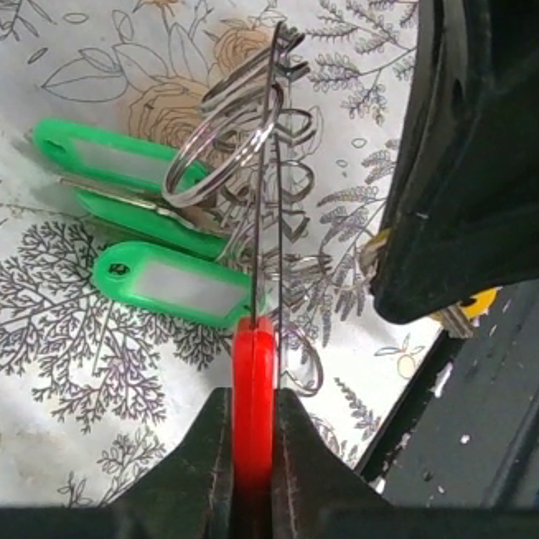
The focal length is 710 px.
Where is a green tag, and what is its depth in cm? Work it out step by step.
Position in the image: (150, 277)
Endpoints: (97, 262), (249, 305)
Apparent size = √((249 - 97)² + (305 - 262)²) = 158 px
True size ≈ 4.1 cm
Distance from the camera = focal length · true size / apparent size = 710 · 4.1 / 158 = 18.4 cm
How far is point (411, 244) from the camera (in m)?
0.18
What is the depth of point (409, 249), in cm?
17.9
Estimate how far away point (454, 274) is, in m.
0.19
